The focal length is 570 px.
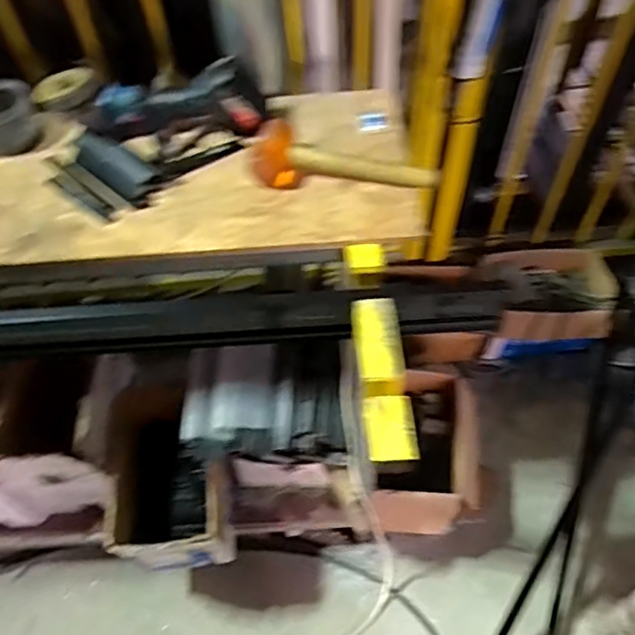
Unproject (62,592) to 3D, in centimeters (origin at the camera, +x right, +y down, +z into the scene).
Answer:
(-65.8, 70.7, 146.7)

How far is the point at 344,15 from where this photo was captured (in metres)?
1.217

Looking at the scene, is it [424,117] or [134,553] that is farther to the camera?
[424,117]

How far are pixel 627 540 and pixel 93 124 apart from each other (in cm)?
152.8

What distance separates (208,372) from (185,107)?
51.1 cm

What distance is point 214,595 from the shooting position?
142.6 centimetres

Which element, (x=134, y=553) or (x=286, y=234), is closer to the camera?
(x=286, y=234)

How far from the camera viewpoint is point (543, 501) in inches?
61.91

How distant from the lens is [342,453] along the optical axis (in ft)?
3.777

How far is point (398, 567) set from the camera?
1456mm

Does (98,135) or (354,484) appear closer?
(98,135)

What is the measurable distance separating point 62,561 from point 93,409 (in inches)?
22.71

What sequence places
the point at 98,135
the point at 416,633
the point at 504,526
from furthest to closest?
the point at 504,526 → the point at 416,633 → the point at 98,135

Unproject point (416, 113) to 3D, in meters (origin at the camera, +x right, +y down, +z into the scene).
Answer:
(0.243, -0.502, 1.403)

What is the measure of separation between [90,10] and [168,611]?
135.9cm

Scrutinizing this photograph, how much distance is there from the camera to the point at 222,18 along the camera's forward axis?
3.179ft

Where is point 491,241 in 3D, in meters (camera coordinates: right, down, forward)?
(0.532, -0.232, 1.739)

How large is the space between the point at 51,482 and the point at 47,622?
0.492 m

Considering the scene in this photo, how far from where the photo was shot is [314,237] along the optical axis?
2.878 feet

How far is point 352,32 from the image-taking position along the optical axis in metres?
1.244

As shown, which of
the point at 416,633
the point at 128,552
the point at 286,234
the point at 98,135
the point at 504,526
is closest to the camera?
the point at 286,234

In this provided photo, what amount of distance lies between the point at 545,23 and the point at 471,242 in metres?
0.624

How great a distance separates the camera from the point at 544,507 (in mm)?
1565
